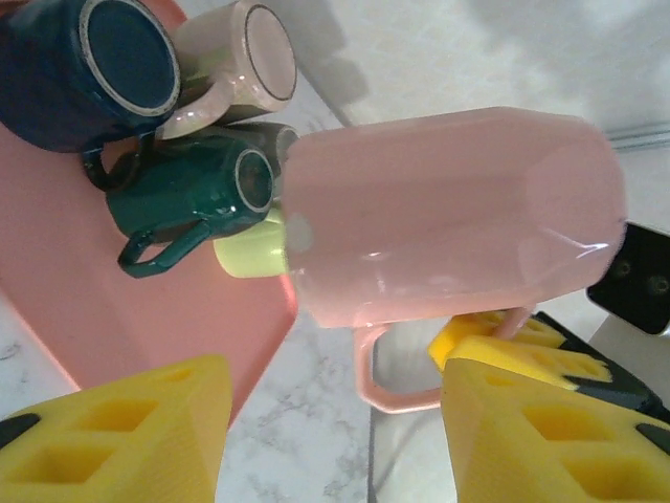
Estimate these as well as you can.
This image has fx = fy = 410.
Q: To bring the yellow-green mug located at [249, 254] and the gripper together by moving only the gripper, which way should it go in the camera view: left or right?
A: left
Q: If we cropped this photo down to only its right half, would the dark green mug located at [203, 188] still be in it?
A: no
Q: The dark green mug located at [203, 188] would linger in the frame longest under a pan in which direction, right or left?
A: left
